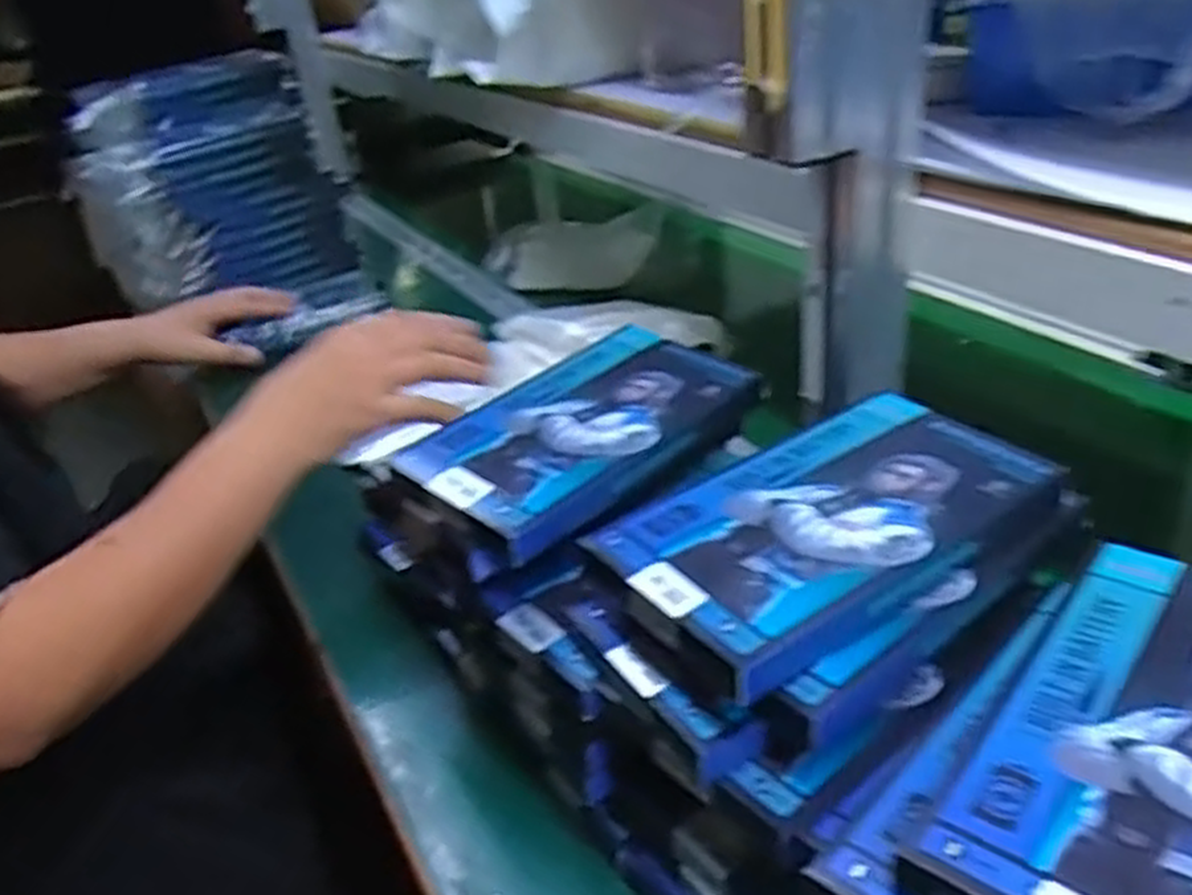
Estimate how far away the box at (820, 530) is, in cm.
36.8
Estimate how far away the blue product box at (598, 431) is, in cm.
46.4
